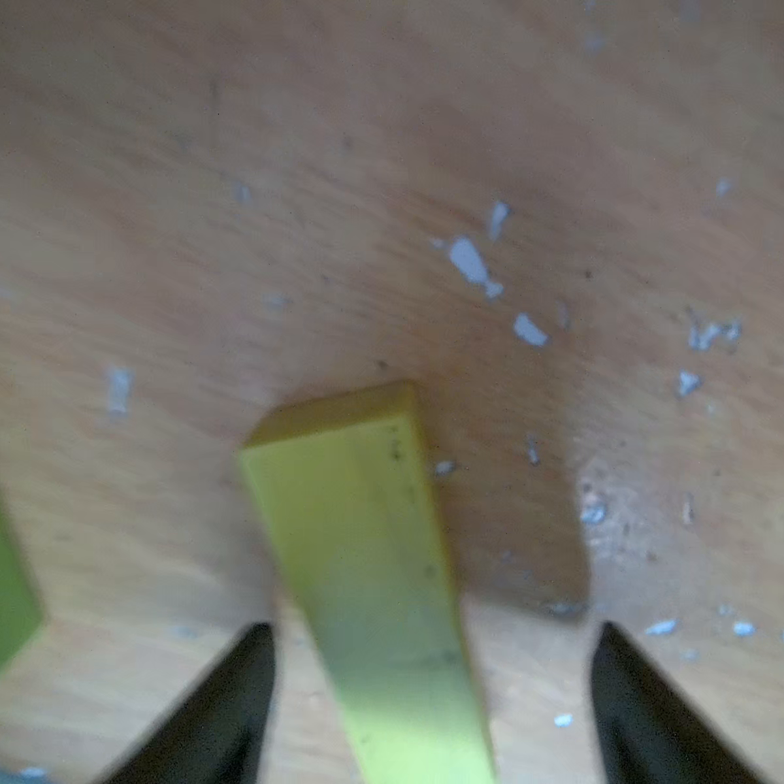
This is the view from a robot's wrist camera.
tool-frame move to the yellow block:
Left by 1.4 cm, then up by 4.7 cm, then back by 0.6 cm
